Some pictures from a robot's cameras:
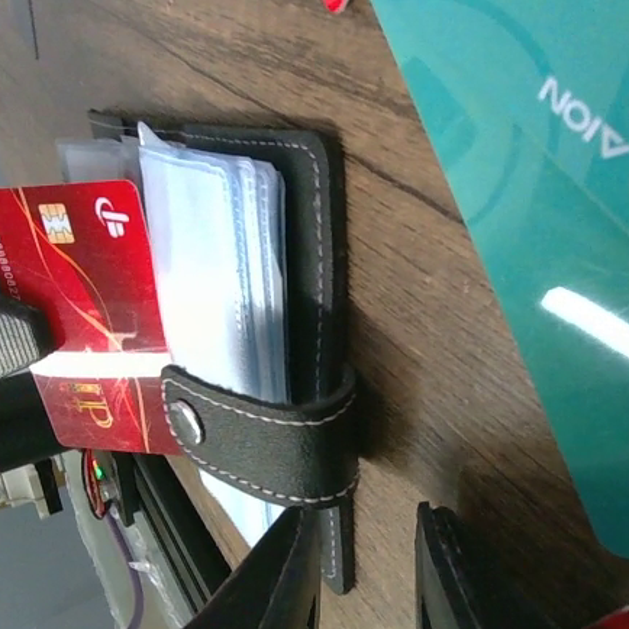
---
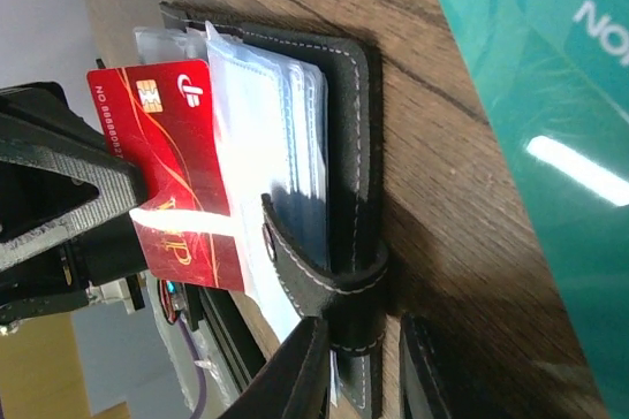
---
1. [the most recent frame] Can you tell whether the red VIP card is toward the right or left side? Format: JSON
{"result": "left"}
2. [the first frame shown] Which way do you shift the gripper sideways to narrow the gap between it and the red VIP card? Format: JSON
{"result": "left"}
